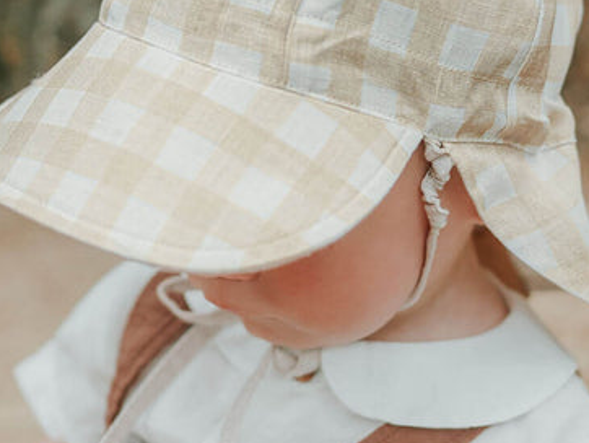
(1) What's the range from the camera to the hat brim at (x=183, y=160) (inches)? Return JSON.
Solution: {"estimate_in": 20.7}
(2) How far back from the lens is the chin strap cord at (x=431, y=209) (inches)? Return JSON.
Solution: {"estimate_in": 22.2}
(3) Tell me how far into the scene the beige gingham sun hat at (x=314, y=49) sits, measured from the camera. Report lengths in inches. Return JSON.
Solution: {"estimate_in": 20.8}
